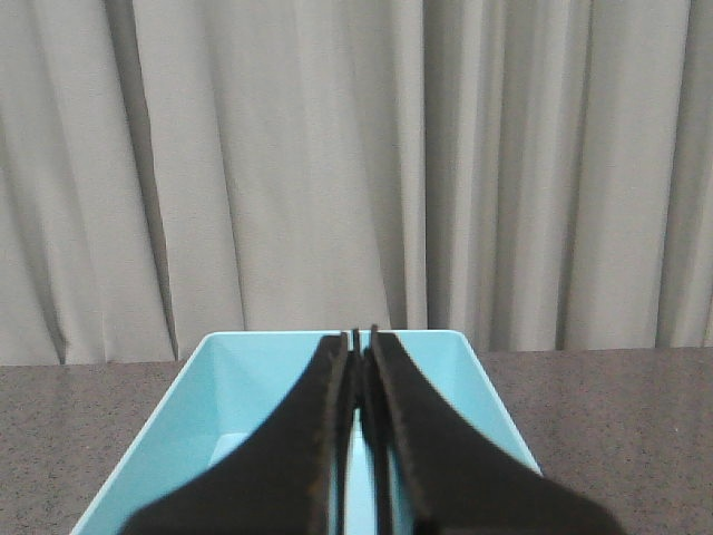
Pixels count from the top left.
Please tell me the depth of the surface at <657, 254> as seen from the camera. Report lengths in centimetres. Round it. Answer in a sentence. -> From where the picture was taken, the surface at <657, 254> is about 70cm away.
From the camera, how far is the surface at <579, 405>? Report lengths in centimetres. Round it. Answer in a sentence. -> The surface at <579, 405> is at a depth of 59cm.
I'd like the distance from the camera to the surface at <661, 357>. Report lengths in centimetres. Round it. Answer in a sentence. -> The surface at <661, 357> sits 70cm from the camera.
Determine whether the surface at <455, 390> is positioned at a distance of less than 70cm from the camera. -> yep
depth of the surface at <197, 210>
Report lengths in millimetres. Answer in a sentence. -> The camera sees the surface at <197, 210> at a depth of 641mm.
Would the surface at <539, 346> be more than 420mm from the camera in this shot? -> yep
